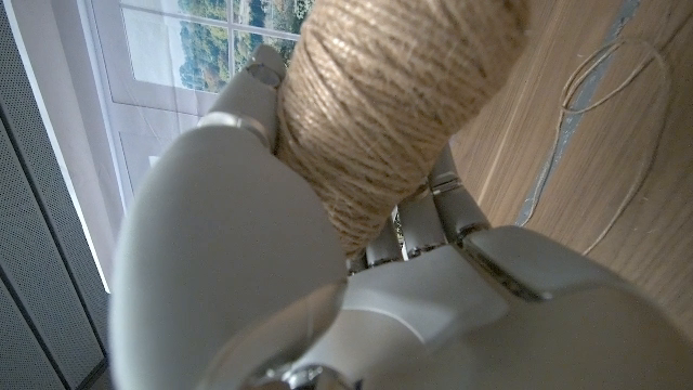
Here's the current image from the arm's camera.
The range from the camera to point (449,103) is 68 mm.
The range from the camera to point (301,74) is 73 mm.
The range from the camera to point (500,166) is 357 mm.
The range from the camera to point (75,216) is 1110 mm.
